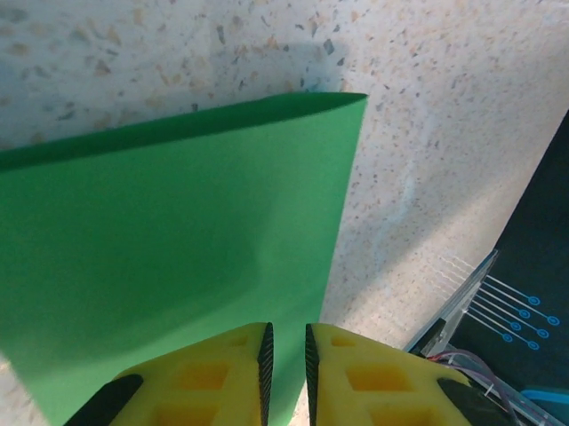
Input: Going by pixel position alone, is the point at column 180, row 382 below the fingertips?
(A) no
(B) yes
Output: B
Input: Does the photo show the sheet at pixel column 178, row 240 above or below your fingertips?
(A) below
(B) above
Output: B
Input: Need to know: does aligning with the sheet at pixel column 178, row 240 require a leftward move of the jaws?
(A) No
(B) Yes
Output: B
